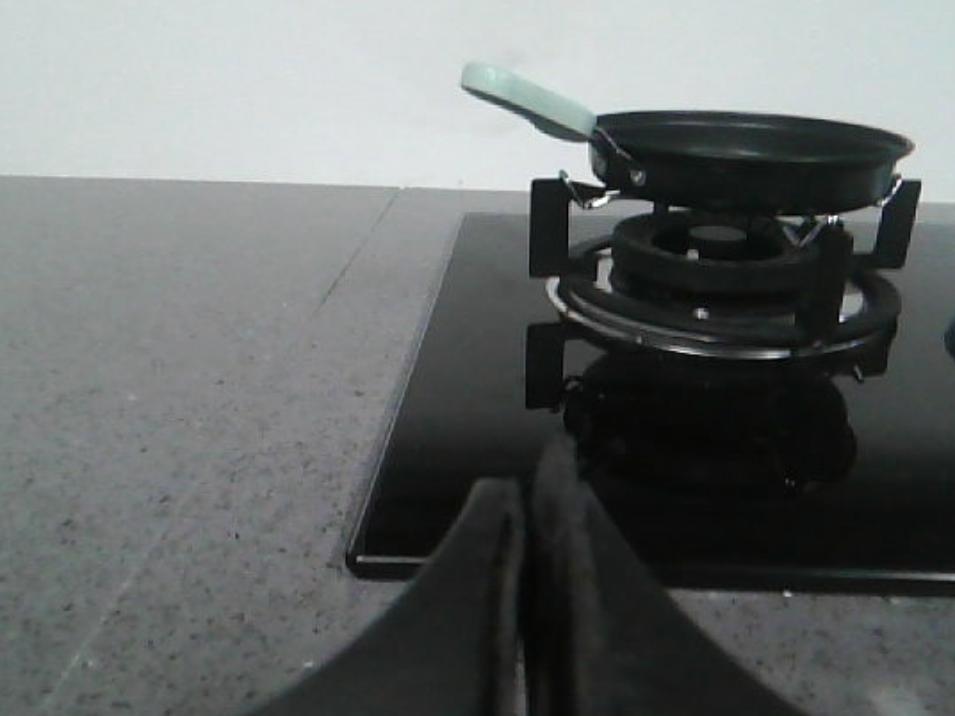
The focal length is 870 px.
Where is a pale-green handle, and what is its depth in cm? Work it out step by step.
Location: (562, 116)
Endpoints: (463, 68), (591, 132)
Size in the image = √((591 - 463)² + (132 - 68)²) = 143 px
Real size ≈ 6.2 cm
Depth = focal length · real size / size in the image = 870 · 6.2 / 143 = 37.7 cm
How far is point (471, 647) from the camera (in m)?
0.07
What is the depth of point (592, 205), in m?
0.43
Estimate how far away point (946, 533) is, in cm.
27.2
